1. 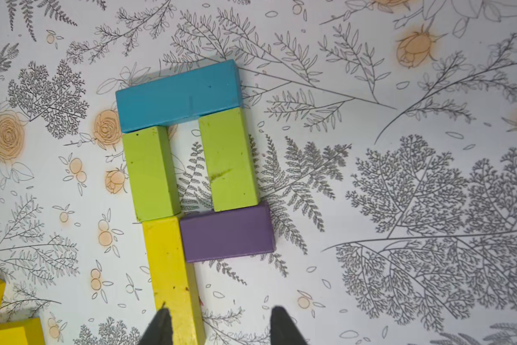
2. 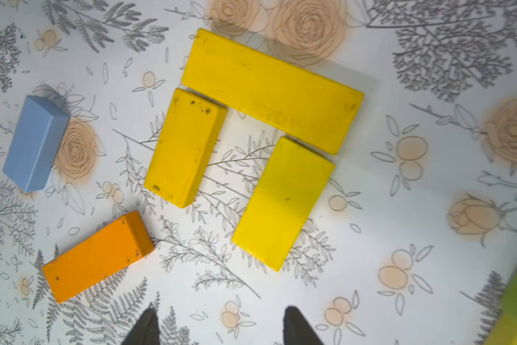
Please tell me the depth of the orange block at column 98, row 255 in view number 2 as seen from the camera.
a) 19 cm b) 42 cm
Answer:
a) 19 cm
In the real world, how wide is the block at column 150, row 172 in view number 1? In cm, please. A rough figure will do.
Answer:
3 cm
